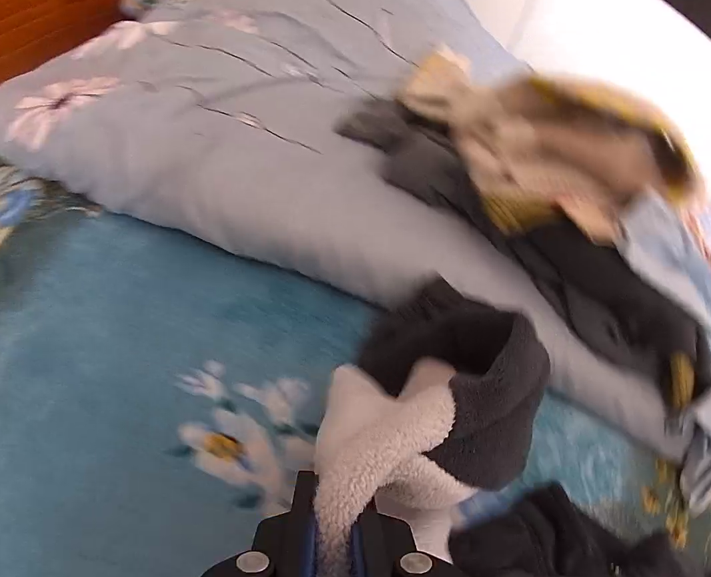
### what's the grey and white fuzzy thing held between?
the gripper's two jaws

### what depth is point (x=601, y=365) at
In inches, please.
12.0 in.

### How far is point (x=529, y=250) from the blue floral blanket at (x=54, y=406), in inches?
15.4 in.

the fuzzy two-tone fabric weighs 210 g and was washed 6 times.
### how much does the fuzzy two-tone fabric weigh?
210 g

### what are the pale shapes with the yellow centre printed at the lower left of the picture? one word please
flower

### Is it the case that point (x=25, y=111) is closer to the camera than the blue floral blanket at (x=54, y=406)?
Nope.

### What is the Euclidean distance between point (x=165, y=380) and point (x=601, y=365), in inches?
13.6 in.

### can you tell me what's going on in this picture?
a gripper is holding a fuzzy dark grey and white piece of fabric over a blue floral cover, with a grey floral bedding item and a pile of clothes behind it.

